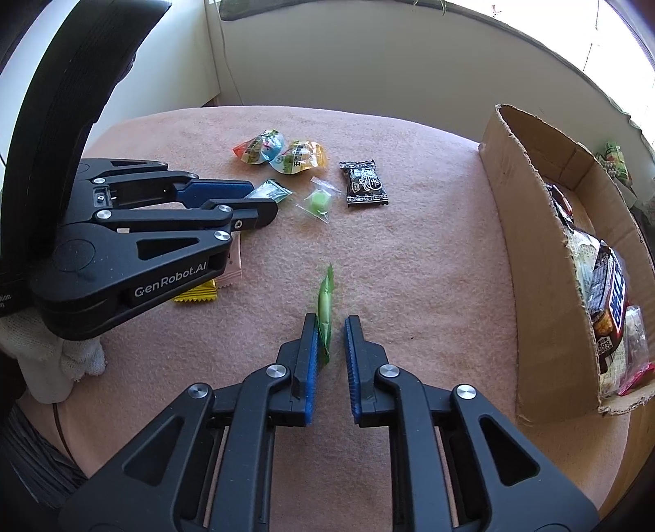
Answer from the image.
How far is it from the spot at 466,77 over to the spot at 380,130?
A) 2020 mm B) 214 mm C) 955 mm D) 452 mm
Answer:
D
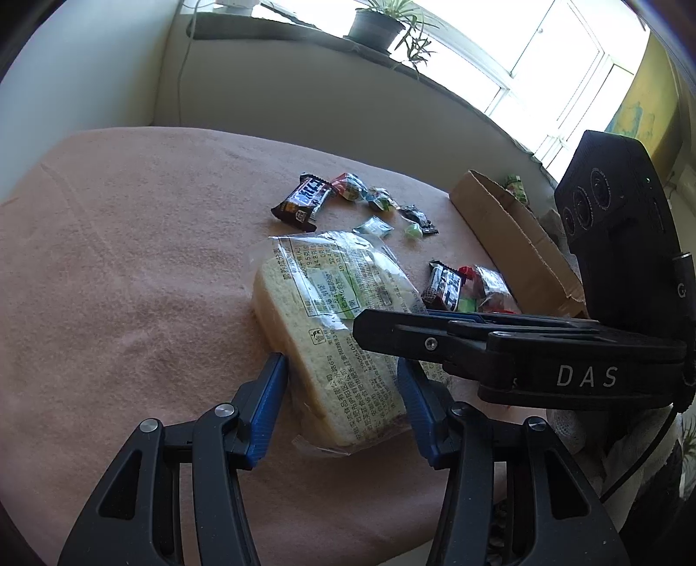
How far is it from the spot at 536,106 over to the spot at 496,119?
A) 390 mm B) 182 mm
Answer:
A
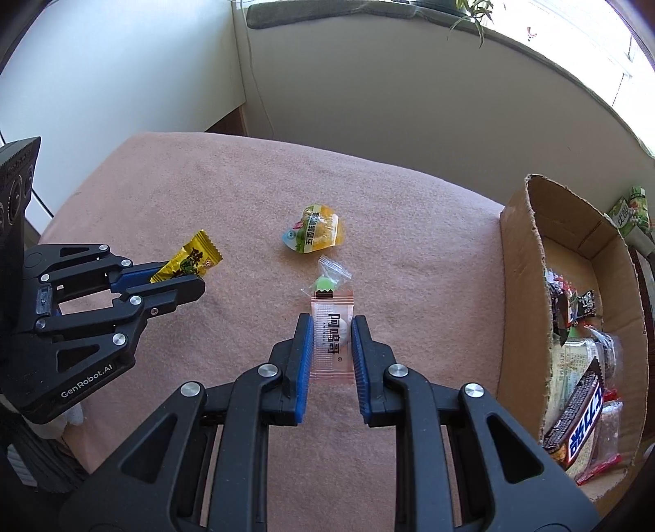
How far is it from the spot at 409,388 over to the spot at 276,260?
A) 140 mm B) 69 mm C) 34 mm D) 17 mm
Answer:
A
